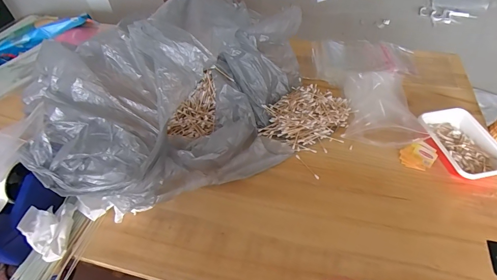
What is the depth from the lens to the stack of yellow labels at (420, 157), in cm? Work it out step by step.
Opposite edges: (399, 155), (438, 155)
True span across the view: about 8.2 cm
Span in the image = 438 - 399 = 39 px
Focal length: about 290 px
Distance from the camera = focal length * true span / span in the image = 290 * 8.2 / 39 = 61.0 cm
